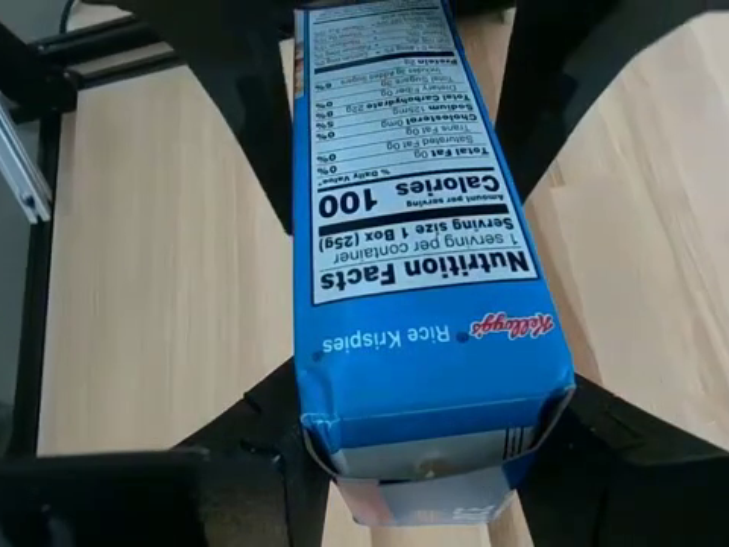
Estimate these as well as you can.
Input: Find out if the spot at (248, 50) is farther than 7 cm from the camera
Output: Yes
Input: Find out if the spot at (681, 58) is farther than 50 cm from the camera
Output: No
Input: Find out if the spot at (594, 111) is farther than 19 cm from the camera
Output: Yes
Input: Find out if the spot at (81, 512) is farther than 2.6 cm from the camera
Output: Yes
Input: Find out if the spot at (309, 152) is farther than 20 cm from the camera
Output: No
